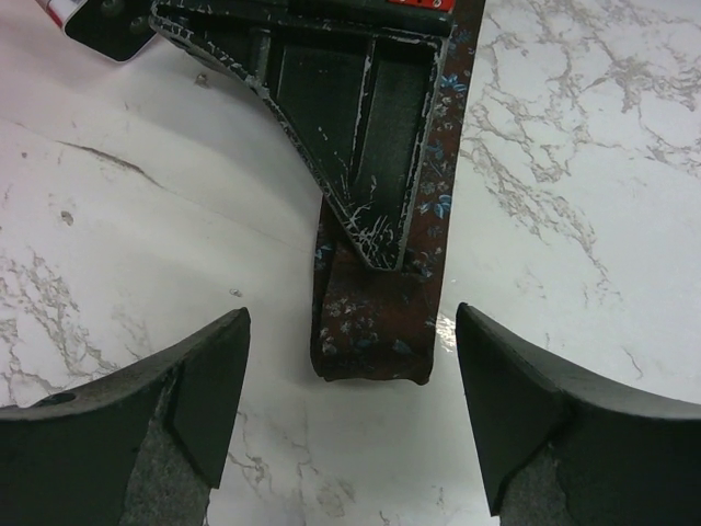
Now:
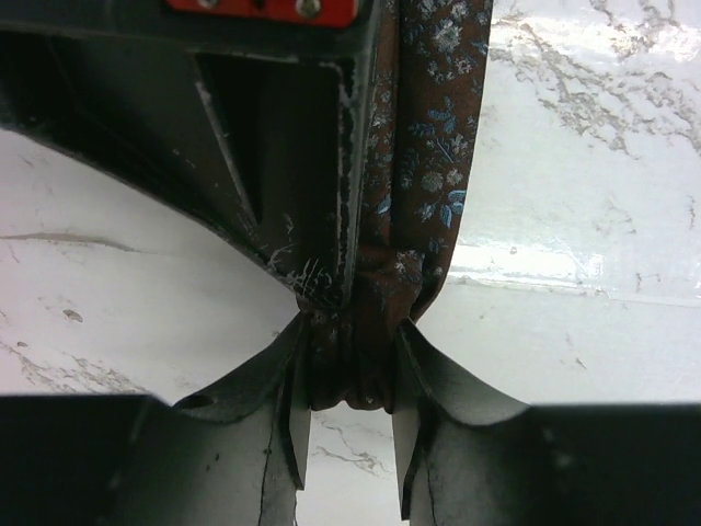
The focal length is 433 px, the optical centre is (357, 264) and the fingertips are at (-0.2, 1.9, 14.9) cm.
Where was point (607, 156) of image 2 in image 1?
[527, 236]
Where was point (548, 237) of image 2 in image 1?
[482, 280]
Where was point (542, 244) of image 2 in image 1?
[477, 285]
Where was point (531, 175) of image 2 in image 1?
[475, 232]
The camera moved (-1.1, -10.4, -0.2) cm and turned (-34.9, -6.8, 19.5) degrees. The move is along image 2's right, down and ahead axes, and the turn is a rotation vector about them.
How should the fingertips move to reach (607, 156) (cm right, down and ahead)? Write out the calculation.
Same point in image 1: (527, 236)
Lens distortion: small
Corrected for the turn = (527, 236) rotated by (34.9, 6.8, -19.5) degrees = (577, -193)
Shift in y = -193 - 156 = -349 px
Pixels from centre = -193 - 264 = -457 px
Depth = (focal length * move down - pixels from centre * move ahead) / shift = (433 * (-10.4) - (-457) * (-0.2)) / (-349) = (-4503.2 - 91.4) / (-349) = -4594.6 / (-349) = 13.2 cm
Right of the camera = (x - centre x) * depth / focal length = (607 - 357) * 13.2 / 433 = 7.6 cm
Down from the camera = (y - centre y) * depth / focal length = (156 - 264) * 13.2 / 433 = -3.3 cm
Offset = (right, down, depth) - fingertips = (7.6, -3.3, 13.2) - (-0.2, 1.9, 14.9) = (7.8, -5.2, -1.7) cm
Between the fingers? no
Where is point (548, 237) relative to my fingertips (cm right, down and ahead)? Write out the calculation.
Same point in image 1: (482, 280)
Lens distortion: small
Corrected for the turn = (482, 280) rotated by (34.9, 6.8, -19.5) degrees = (521, -88)
Shift in y = -88 - 237 = -325 px
Pixels from centre = -88 - 264 = -352 px
Depth = (focal length * move down - pixels from centre * move ahead) / shift = (433 * (-10.4) - (-352) * (-0.2)) / (-325) = (-4503.2 - 70.4) / (-325) = -4573.6 / (-325) = 14.1 cm
Right of the camera = (x - centre x) * depth / focal length = (548 - 357) * 14.1 / 433 = 6.2 cm
Down from the camera = (y - centre y) * depth / focal length = (237 - 264) * 14.1 / 433 = -0.9 cm
Offset = (right, down, depth) - fingertips = (6.2, -0.9, 14.1) - (-0.2, 1.9, 14.9) = (6.4, -2.8, -0.8) cm
Between the fingers? no
